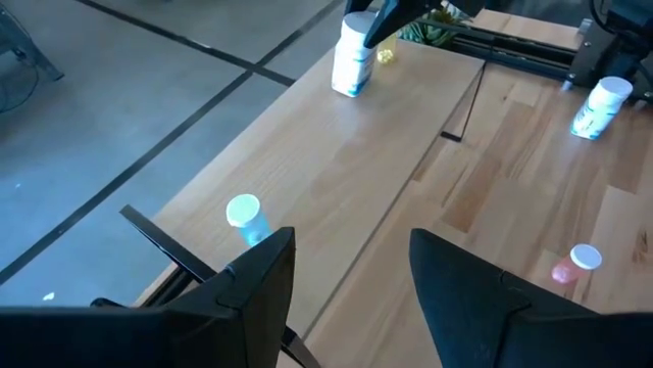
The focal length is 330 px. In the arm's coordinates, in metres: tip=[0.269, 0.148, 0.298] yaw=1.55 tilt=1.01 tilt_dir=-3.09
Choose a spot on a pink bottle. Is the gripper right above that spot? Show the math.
Pink bottle: at (584, 260)
Spot straight below the gripper: below the picture
Offset right in the picture ≈ 0.231 m
Offset up in the picture ≈ 0.099 m
Picture right, in the arm's axes = (cos(yaw), sin(yaw)) = (cos(1.55), sin(1.55)) = (0.021, 1.000)
Picture up, in the arm's axes = (-sin(yaw), cos(yaw)) = (-1.000, 0.021)
Move = offset right · picture right + offset up · picture up = 0.231 · (0.021, 1.000) + 0.099 · (-1.000, 0.021) = (-0.094, 0.233) m
New position = tip + move = (0.269, 0.148) + (-0.094, 0.233) = (0.175, 0.381) m
Distance to move = √((-0.094)² + 0.233²) = 0.251 m
Lined up (within 0.02 m)? 0.251 ≥ 0.02, so no
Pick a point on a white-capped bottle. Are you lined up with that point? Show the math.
White-capped bottle: at (354, 56)
Spot straight below the gripper: below the picture
Offset right in the picture ≈ 0.006 m
Offset up in the picture ≈ 0.275 m
Picture right, in the arm's axes = (cos(yaw), sin(yaw)) = (cos(1.55), sin(1.55)) = (0.021, 1.000)
Picture up, in the arm's axes = (-sin(yaw), cos(yaw)) = (-1.000, 0.021)
Move = offset right · picture right + offset up · picture up = 0.006 · (0.021, 1.000) + 0.275 · (-1.000, 0.021) = (-0.275, 0.012) m
New position = tip + move = (0.269, 0.148) + (-0.275, 0.012) = (-0.006, 0.160) m
Distance to move = √((-0.275)² + 0.012²) = 0.275 m
Lined up (within 0.02 m)? 0.275 ≥ 0.02, so no
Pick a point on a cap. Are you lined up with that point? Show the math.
Cap: at (359, 19)
Spot straight below the gripper: below the picture
Offset right in the picture ≈ 0.014 m
Offset up in the picture ≈ 0.296 m
Picture right, in the arm's axes = (cos(yaw), sin(yaw)) = (cos(1.55), sin(1.55)) = (0.021, 1.000)
Picture up, in the arm's axes = (-sin(yaw), cos(yaw)) = (-1.000, 0.021)
Move = offset right · picture right + offset up · picture up = 0.014 · (0.021, 1.000) + 0.296 · (-1.000, 0.021) = (-0.296, 0.020) m
New position = tip + move = (0.269, 0.148) + (-0.296, 0.020) = (-0.027, 0.168) m
Distance to move = √((-0.296)² + 0.020²) = 0.297 m
Lined up (within 0.02 m)? 0.297 ≥ 0.02, so no
